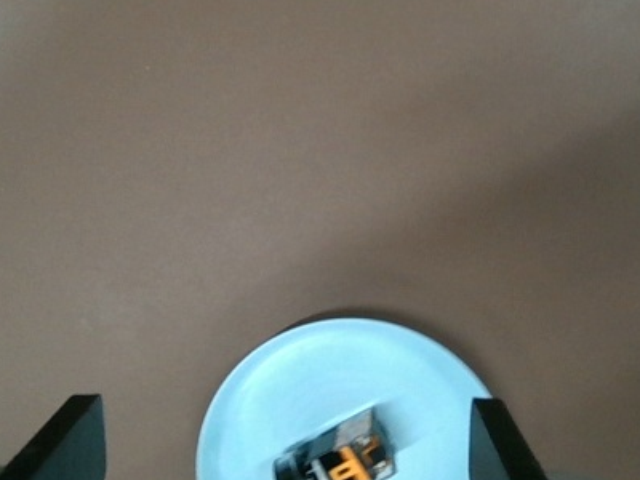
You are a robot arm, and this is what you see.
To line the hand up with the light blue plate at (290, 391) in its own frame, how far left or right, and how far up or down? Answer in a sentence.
Move the gripper 1cm left and 7cm down.
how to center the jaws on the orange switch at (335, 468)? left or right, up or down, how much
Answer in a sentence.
Move the gripper 1cm right and 10cm down.
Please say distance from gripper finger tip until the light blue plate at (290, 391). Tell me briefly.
22cm from the fingertips.
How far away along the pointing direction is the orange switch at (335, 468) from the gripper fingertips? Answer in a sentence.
The orange switch at (335, 468) is 17cm ahead.
